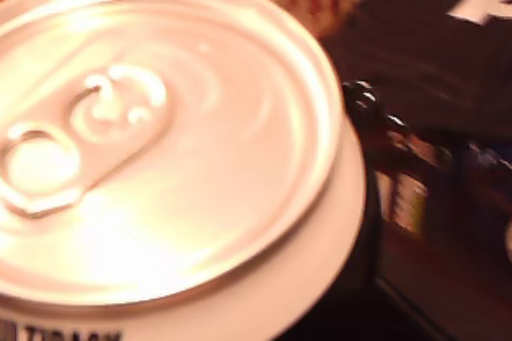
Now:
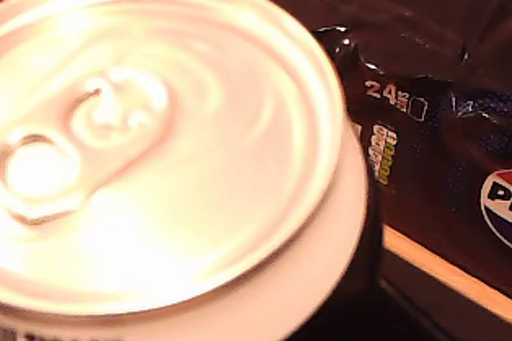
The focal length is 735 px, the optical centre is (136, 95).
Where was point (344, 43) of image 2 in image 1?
[367, 97]
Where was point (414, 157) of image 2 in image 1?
[440, 204]
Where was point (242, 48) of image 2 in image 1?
moved
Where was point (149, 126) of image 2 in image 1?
moved
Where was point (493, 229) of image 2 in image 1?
out of view
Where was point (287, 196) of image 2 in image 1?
moved
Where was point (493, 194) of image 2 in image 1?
out of view
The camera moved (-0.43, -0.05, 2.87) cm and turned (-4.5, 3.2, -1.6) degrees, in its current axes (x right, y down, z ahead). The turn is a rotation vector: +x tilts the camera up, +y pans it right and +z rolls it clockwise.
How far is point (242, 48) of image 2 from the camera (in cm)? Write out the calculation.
Match in image 1: it moved, so can't triangulate
Depth by eye ≈ 9.2 cm
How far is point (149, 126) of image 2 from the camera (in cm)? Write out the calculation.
Match in image 1: it moved, so can't triangulate
Depth by eye ≈ 8.2 cm
